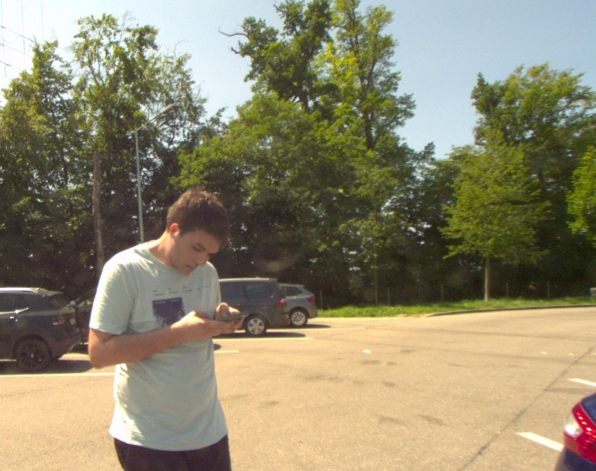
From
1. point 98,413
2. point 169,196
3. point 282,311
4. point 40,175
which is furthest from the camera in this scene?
point 169,196

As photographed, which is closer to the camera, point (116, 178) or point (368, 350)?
point (368, 350)

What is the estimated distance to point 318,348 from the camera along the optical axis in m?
13.3

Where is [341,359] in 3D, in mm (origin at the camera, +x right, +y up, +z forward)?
(815, -2630, 11425)

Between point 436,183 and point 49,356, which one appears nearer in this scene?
point 49,356

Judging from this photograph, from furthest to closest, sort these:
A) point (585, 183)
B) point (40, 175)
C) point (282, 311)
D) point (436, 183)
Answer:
point (436, 183) > point (585, 183) > point (40, 175) > point (282, 311)

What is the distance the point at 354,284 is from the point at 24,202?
2218cm

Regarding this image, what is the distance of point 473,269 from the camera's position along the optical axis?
40.1 m

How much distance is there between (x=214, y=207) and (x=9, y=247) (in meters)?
10.5

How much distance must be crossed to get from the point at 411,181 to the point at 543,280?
11.4 meters

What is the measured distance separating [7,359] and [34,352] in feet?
1.81

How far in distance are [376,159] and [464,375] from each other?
83.3 feet

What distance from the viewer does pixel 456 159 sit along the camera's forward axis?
46.8 metres

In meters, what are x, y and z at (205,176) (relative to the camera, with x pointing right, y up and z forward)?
(-5.09, 3.21, 27.86)

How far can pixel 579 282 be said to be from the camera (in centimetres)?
4691

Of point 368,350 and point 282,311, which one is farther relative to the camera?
point 282,311

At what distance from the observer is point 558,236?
1825 inches

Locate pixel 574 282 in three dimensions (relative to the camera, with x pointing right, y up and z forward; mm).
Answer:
(19026, -3809, 45226)

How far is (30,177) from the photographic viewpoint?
21.8 meters

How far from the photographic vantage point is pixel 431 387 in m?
8.54

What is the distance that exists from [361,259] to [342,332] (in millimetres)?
13803

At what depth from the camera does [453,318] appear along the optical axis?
75.3 feet

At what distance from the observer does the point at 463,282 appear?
39.5m
